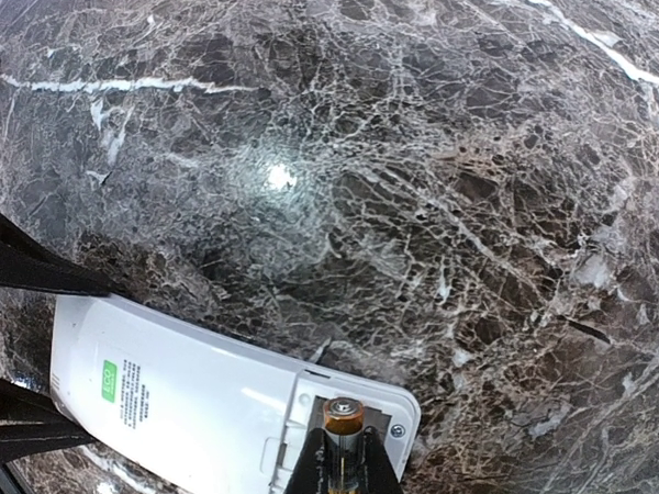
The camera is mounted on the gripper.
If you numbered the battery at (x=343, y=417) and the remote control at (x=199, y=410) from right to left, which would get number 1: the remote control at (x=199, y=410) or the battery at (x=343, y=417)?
the battery
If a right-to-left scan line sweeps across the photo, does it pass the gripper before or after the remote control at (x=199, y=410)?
before
